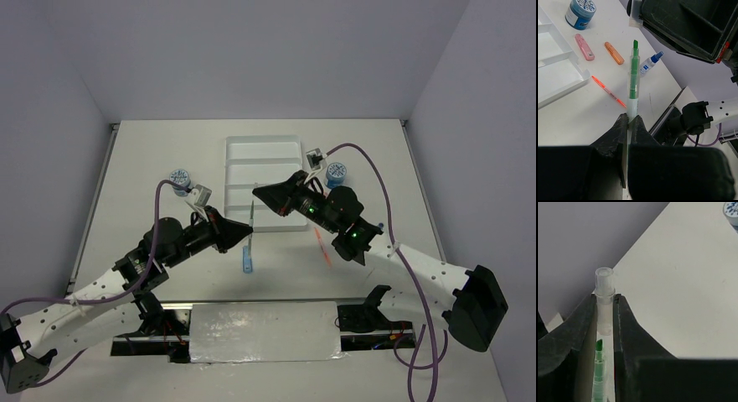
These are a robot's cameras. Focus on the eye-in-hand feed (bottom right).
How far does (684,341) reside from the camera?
50.4cm

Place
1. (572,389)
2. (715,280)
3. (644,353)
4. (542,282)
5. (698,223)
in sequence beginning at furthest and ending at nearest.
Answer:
(542,282) → (698,223) → (715,280) → (644,353) → (572,389)

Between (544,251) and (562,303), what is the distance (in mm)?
143

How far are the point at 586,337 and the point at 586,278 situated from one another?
0.703 m

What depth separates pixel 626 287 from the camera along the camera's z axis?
67.5cm

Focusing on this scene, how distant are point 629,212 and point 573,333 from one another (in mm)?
699

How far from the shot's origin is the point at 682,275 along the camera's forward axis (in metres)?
0.582

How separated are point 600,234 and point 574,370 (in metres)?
0.708

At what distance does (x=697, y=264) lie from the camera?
0.568 m

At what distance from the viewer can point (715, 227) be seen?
1.928ft

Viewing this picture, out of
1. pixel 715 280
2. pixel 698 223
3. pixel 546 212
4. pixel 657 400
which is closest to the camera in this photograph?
pixel 657 400

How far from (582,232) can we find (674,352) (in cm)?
37.7

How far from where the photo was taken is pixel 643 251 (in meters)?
0.703

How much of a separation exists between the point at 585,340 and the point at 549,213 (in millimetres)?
646

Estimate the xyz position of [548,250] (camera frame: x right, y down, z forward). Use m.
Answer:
(-0.206, -0.120, 0.714)

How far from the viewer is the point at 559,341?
9.0 cm

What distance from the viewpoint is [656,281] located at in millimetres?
621

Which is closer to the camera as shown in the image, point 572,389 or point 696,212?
point 572,389

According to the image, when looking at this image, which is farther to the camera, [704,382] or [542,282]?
[542,282]

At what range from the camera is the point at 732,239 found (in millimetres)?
543

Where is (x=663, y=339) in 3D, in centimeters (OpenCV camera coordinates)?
(4.1, 6.0, 53.5)

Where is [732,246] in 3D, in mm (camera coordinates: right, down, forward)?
(159, -95, 536)
